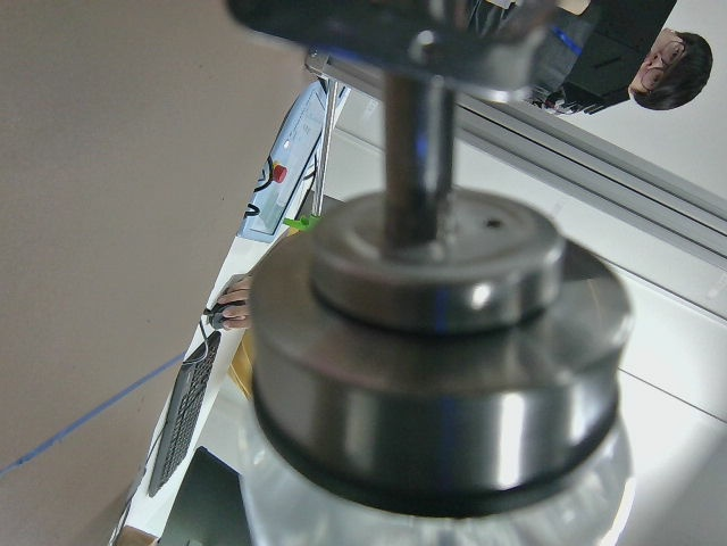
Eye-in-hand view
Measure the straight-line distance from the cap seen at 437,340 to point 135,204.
29.5 cm
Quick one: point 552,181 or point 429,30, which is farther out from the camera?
point 552,181
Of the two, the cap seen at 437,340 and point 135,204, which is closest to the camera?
the cap seen at 437,340
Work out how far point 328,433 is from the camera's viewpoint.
17.0 cm
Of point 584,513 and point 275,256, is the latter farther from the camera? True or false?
false
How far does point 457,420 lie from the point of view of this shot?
15.9 cm
